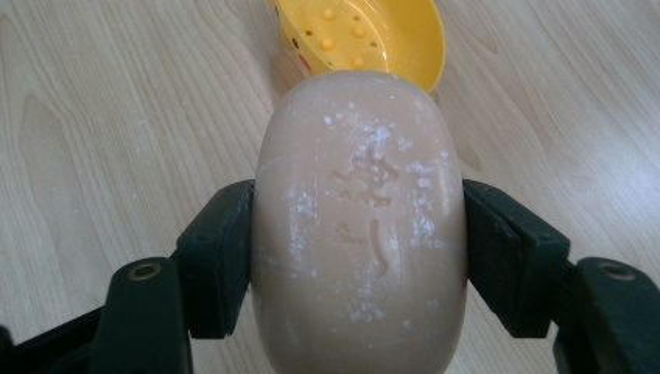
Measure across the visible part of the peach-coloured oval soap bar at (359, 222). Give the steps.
Real size ≈ 5.1 cm
Opposite edges: (252, 222), (463, 222)
Size in the image = 463 - 252 = 211 px
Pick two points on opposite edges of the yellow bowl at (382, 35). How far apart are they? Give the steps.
Real size ≈ 7.7 cm
Opposite edges: (290, 45), (444, 45)
Size in the image = 444 - 290 = 154 px
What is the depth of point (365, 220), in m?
0.076
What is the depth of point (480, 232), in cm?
8.2
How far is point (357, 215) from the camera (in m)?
0.076
